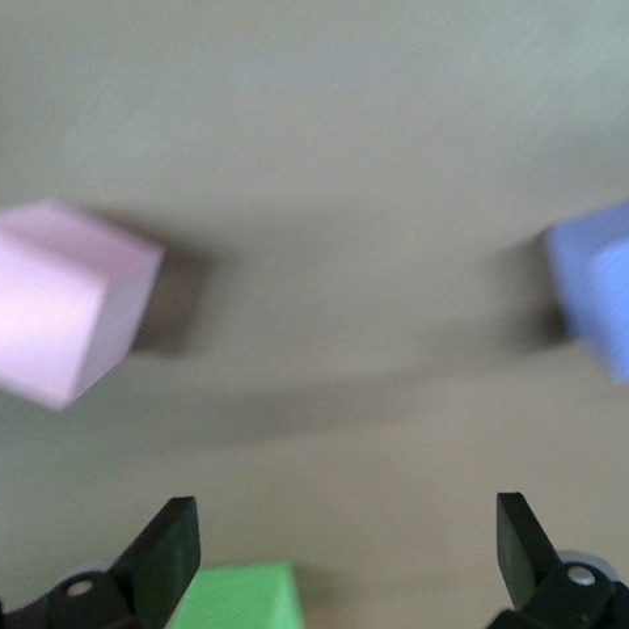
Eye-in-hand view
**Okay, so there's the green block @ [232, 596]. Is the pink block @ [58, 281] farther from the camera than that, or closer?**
closer

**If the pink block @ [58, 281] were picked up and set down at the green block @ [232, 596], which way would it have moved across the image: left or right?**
right

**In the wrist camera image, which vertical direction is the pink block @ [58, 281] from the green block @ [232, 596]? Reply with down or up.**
up

